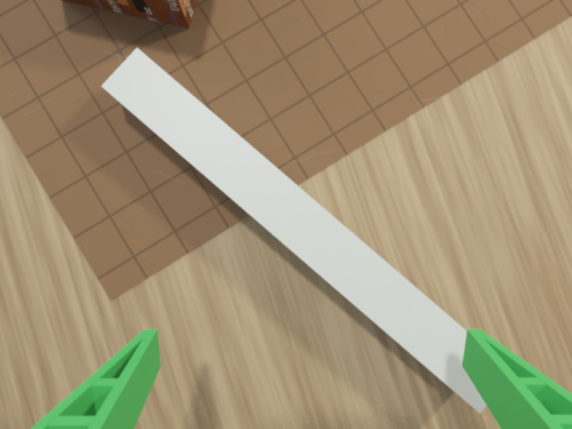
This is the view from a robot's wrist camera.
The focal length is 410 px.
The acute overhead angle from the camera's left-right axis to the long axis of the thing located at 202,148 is 41 deg.
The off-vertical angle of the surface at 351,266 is 90 deg.
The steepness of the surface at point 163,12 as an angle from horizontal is 90 deg.
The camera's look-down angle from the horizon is 86 deg.
